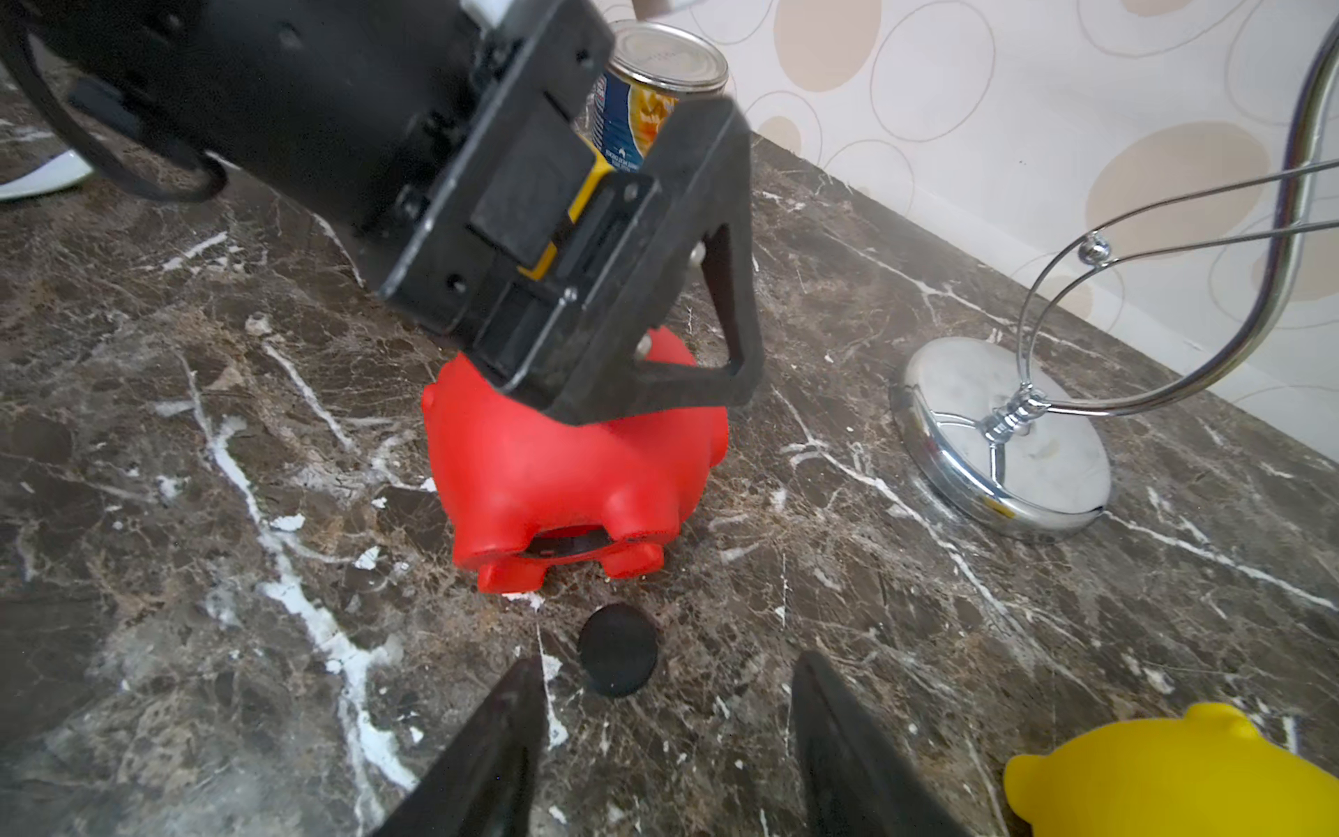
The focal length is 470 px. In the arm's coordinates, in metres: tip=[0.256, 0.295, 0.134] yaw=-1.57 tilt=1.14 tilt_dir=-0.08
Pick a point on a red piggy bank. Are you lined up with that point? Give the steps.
Red piggy bank: pixel (551, 492)
Where the gripper would land, going straight down: (614, 746)
Error right in the image ≈ -0.034 m
Error up in the image ≈ 0.059 m
Image right, in the arm's axes = (cos(yaw), sin(yaw)) = (cos(-1.57), sin(-1.57)) = (0.001, -1.000)
Image up, in the arm's axes = (-sin(yaw), cos(yaw)) = (1.000, 0.001)
Move = error right × image right + error up × image up = -0.034 × (0.001, -1.000) + 0.059 × (1.000, 0.001) = (0.059, 0.034) m
New position = tip + move = (0.256, 0.295) + (0.059, 0.034) = (0.315, 0.329) m
Length of the move = √(0.059² + 0.034²) = 0.068 m
Lined up (within 0.02 m)? 0.068 ≥ 0.02, so no
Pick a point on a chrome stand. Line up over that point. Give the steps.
Chrome stand: pixel (1001, 440)
Where the gripper would land, going straight down: (614, 746)
Error right in the image ≈ 0.233 m
Error up in the image ≈ 0.158 m
Image right, in the arm's axes = (cos(yaw), sin(yaw)) = (cos(-1.57), sin(-1.57)) = (0.001, -1.000)
Image up, in the arm's axes = (-sin(yaw), cos(yaw)) = (1.000, 0.001)
Move = error right × image right + error up × image up = 0.233 × (0.001, -1.000) + 0.158 × (1.000, 0.001) = (0.158, -0.233) m
New position = tip + move = (0.256, 0.295) + (0.158, -0.233) = (0.414, 0.062) m
Length of the move = √(0.158² + (-0.233)²) = 0.282 m
Lined up to begin with (within 0.02 m)? 0.282 ≥ 0.02, so no
